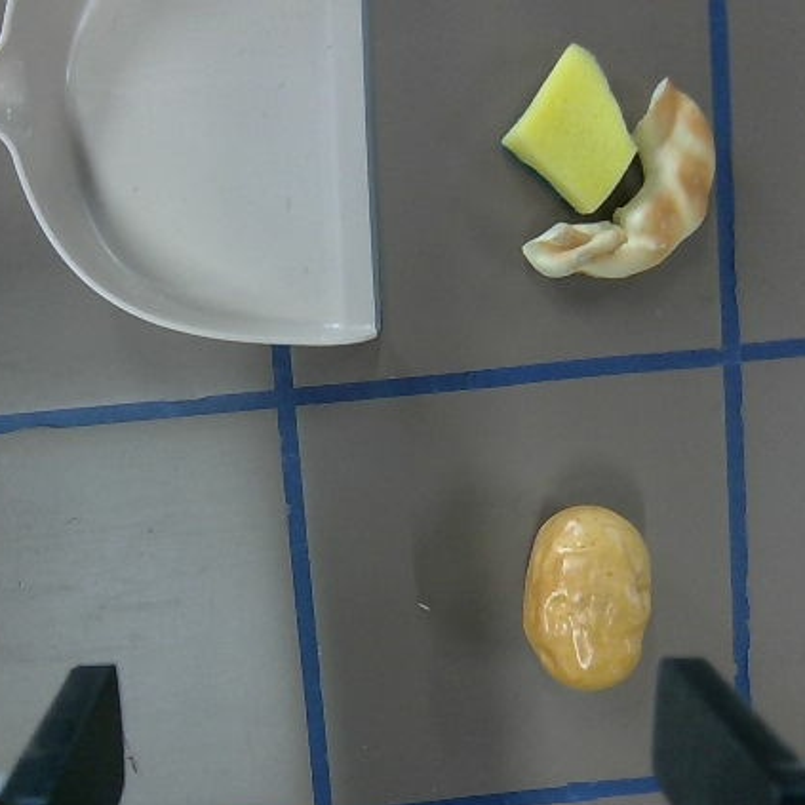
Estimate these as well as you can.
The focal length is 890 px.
the yellow sponge width:
2 inches
